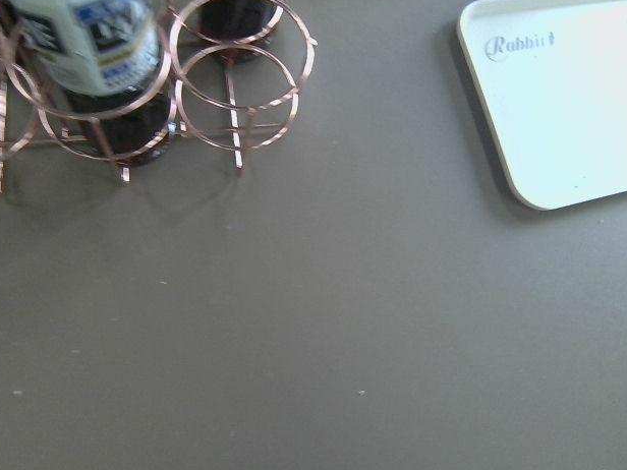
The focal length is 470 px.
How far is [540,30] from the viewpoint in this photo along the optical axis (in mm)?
494

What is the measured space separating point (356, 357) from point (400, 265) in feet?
0.28

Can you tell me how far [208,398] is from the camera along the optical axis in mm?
344

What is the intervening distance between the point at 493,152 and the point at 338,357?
0.793 feet

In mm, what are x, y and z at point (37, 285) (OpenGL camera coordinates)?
(-199, -36, -339)

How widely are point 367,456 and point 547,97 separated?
1.243 ft

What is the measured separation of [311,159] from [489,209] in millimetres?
167

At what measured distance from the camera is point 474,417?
1.249ft

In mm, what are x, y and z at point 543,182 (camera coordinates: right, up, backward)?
(216, 49, -447)

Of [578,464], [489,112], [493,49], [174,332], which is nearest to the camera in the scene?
[174,332]

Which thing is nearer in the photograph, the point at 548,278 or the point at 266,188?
the point at 266,188

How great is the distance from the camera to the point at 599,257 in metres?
0.44

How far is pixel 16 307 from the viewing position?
0.33 metres

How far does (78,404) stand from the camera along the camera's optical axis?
326mm

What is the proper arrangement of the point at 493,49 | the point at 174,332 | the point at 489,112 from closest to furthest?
the point at 174,332 → the point at 489,112 → the point at 493,49

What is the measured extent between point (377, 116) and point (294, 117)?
0.08 meters

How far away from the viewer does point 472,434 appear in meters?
0.38

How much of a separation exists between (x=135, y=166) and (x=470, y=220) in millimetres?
288

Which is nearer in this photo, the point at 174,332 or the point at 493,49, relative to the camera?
the point at 174,332

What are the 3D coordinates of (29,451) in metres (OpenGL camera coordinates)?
(-0.190, -0.144, -0.312)

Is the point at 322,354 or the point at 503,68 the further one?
the point at 503,68

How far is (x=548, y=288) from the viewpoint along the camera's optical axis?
1.388 ft

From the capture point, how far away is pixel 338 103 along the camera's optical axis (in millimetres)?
426
